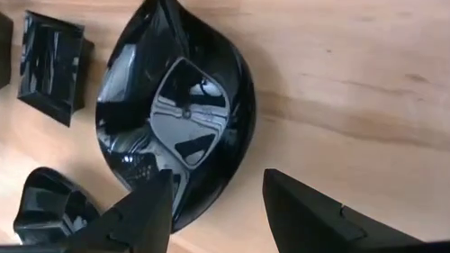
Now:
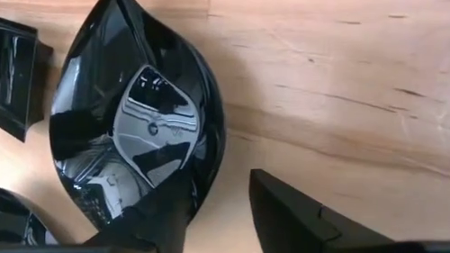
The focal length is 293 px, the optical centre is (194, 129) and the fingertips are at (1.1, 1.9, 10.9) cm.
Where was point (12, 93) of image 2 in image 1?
[52, 84]
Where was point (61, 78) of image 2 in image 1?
[106, 71]
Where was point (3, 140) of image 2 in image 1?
[47, 126]
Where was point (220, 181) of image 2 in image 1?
[248, 159]
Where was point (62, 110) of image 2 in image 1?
[107, 99]
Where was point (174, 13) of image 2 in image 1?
[209, 12]
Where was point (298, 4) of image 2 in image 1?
[318, 3]
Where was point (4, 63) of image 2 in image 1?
[48, 57]
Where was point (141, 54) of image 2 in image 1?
[179, 50]
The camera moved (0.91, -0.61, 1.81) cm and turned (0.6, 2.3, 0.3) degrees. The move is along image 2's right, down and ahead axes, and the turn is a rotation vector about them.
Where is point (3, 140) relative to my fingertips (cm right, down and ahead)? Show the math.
Same point in image 1: (47, 126)
Lens distortion: small
Without the rotation = (47, 126) rotated by (-0.6, -2.3, -0.3) degrees = (32, 130)
Parallax in x = 32 − 3 = 29 px
Pixels from centre = 32 − 194 = -162 px
Depth = (focal length × move right − pixels from centre × move ahead) ÷ parallax = (293 × 0.91 − (-162) × 1.81) ÷ 29 = (266.63 − (-293.22)) ÷ 29 = 559.85 ÷ 29 = 19.3 cm
Right of the camera ≈ -12.8 cm
Down from the camera ≈ 0.7 cm
Offset = (right, down, depth) − fingertips = (-12.8, 0.7, 19.3) − (1.1, 1.9, 10.9) = (-13.9, -1.2, 8.4) cm
Would closing now pinch that exact spot? no
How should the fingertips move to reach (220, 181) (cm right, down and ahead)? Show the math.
Same point in image 1: (248, 159)
Lens distortion: small
Without the rotation = (248, 159) rotated by (-0.6, -2.3, -0.3) degrees = (236, 162)
Parallax in y = 162 − 181 = -19 px
Pixels from centre = 162 − 129 = 33 px
Depth = (focal length × move down − pixels from centre × move ahead) ÷ parallax = (293 × (-0.61) − 33 × 1.81) ÷ (-19) = (-178.73 − 59.73) ÷ (-19) = -238.46 ÷ (-19) = 12.6 cm
Right of the camera = (x − centre x) × depth ÷ focal length = (220 − 194) × 12.6 ÷ 293 = 1.1 cm
Down from the camera = (y − centre y) × depth ÷ focal length = (181 − 129) × 12.6 ÷ 293 = 2.2 cm
Offset = (right, down, depth) − fingertips = (1.1, 2.2, 12.6) − (1.1, 1.9, 10.9) = (0.0, 0.3, 1.7) cm
Would closing now pinch that exact spot? maybe
